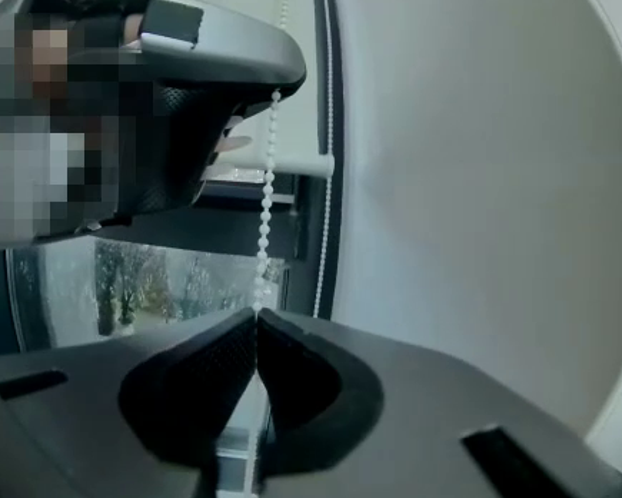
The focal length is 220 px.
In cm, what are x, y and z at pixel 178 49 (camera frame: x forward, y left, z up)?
(5.5, 5.3, 8.4)

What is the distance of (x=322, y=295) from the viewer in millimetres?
247

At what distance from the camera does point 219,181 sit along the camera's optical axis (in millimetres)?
249

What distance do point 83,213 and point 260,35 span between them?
129mm

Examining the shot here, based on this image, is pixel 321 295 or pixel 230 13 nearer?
pixel 230 13

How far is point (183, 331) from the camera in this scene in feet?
0.20

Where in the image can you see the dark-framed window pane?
(158, 281)

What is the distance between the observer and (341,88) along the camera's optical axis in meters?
0.21

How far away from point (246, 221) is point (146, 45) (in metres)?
0.23

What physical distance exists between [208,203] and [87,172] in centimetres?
19.6

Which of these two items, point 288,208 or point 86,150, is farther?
point 288,208

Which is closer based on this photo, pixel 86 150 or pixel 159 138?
pixel 86 150

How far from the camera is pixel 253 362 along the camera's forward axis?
0.09 meters

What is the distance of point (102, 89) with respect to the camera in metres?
0.05

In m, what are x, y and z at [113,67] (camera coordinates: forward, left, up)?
(0.047, 0.082, 0.076)

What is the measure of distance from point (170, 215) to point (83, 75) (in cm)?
22.1

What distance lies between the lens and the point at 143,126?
75 millimetres

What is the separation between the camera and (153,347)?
0.05 meters
